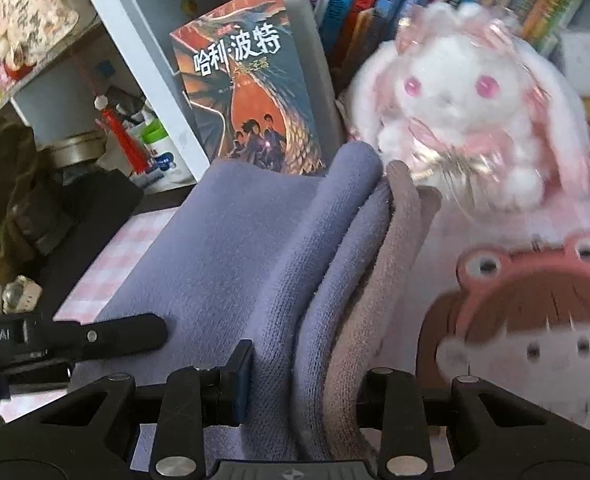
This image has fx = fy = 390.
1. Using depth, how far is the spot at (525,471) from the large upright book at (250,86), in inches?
15.1 inches
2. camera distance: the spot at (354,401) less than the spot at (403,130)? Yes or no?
Yes
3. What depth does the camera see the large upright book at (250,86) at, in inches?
14.6 inches
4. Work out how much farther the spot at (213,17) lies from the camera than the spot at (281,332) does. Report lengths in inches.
9.0 inches
